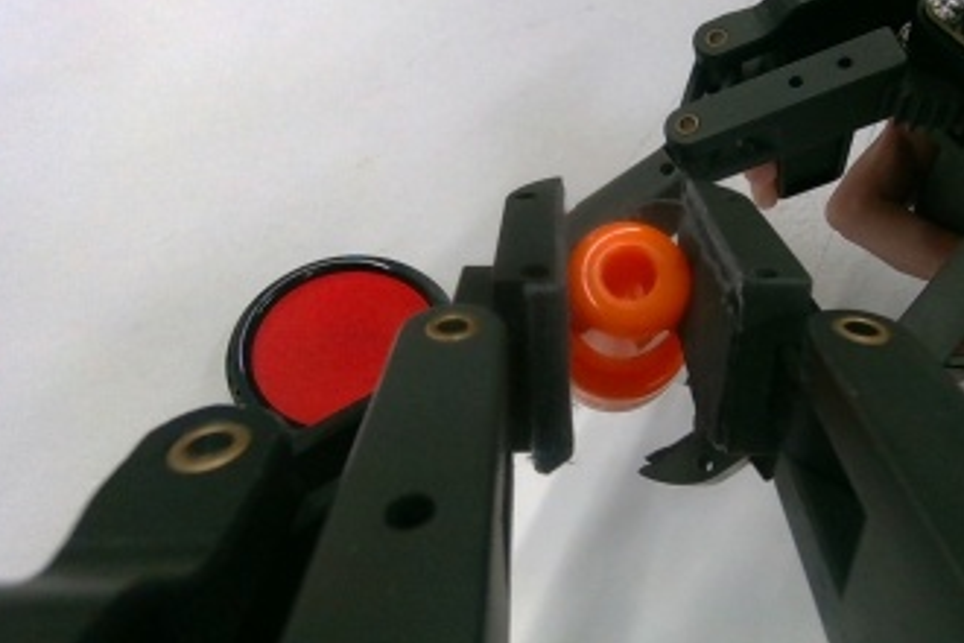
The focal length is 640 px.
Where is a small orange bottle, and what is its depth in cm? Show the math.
Pixel: (626, 261)
Endpoints: (630, 223), (630, 407)
Size in the image = 407 - 223 = 184 px
Real size ~ 3.2 cm
Distance from the camera = focal length * real size / size in the image = 640 * 3.2 / 184 = 11.1 cm
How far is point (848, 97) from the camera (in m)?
0.13
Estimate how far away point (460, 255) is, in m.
0.23
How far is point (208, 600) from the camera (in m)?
0.05
